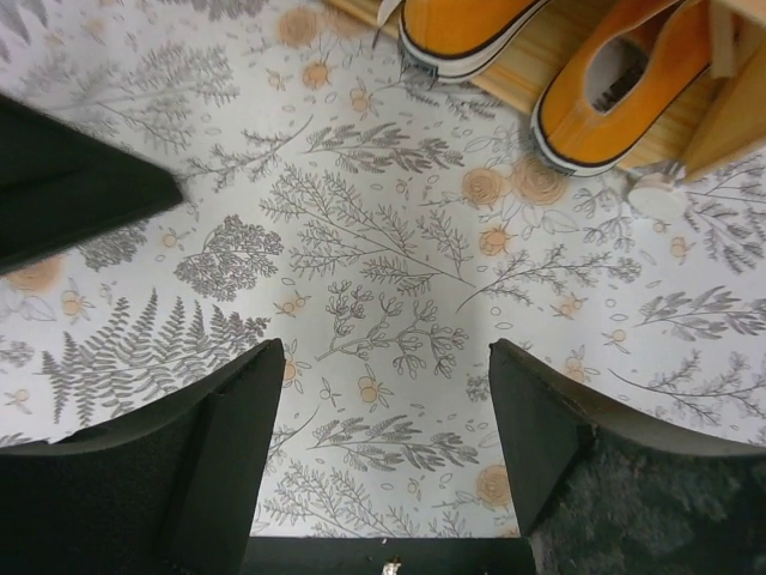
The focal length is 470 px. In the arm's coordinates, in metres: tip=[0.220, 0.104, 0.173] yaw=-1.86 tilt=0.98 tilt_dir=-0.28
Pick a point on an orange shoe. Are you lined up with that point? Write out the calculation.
Orange shoe: pixel (648, 50)
Going straight down, the gripper lands at: (392, 346)
Offset right in the picture ≈ 0.150 m
Offset up in the picture ≈ 0.171 m
Picture right, in the arm's axes = (cos(yaw), sin(yaw)) = (cos(-1.86), sin(-1.86)) = (-0.285, -0.958)
Picture up, in the arm's axes = (-sin(yaw), cos(yaw)) = (0.958, -0.285)
Move = offset right · picture right + offset up · picture up = 0.150 · (-0.285, -0.958) + 0.171 · (0.958, -0.285) = (0.121, -0.192) m
New position = tip + move = (0.220, 0.104) + (0.121, -0.192) = (0.341, -0.088) m
Distance to move = √(0.121² + (-0.192)²) = 0.227 m
Lined up (within 0.02 m)? 0.227 ≥ 0.02, so no
